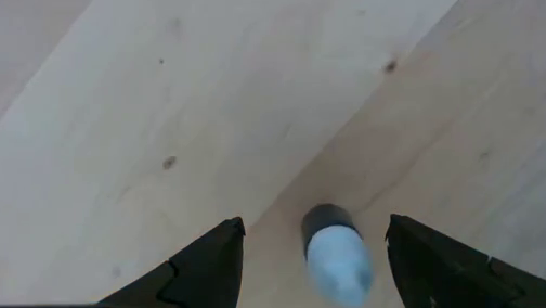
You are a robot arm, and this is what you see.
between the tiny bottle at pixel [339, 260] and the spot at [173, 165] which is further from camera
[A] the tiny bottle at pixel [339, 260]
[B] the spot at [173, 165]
[B] the spot at [173, 165]
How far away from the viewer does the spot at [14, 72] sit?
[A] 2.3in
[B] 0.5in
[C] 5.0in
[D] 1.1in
[C] 5.0in
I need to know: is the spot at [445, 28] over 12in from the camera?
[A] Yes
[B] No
[B] No
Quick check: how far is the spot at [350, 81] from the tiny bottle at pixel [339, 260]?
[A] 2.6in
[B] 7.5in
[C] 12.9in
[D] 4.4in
[A] 2.6in
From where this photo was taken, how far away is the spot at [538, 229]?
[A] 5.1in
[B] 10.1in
[A] 5.1in
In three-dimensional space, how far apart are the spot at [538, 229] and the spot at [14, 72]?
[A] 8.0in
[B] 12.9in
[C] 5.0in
[A] 8.0in
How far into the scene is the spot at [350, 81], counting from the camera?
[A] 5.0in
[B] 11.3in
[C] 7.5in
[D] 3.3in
[A] 5.0in
